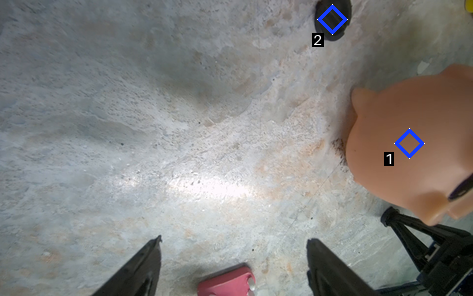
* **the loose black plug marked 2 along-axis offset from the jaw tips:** 11.8 centimetres.
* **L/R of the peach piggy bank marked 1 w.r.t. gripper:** Right.
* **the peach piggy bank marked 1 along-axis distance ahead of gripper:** 5.8 centimetres.
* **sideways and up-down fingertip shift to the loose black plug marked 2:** Right 8.8 centimetres, then up 11.9 centimetres.
